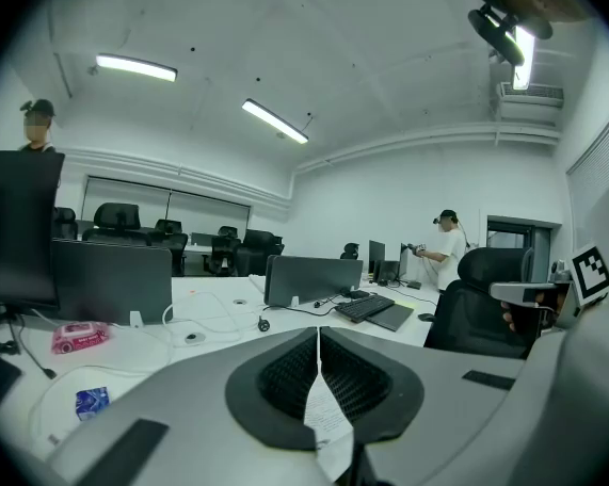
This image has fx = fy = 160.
Q1. Say the depth of the point at <182, 215>.
A1. 2.87 m

Q2. Say the depth of the point at <295, 296>.
A2. 0.78 m

Q3. Say the depth of the point at <177, 270>.
A3. 1.88 m

Q4. Say the depth of the point at <299, 306>.
A4. 0.79 m

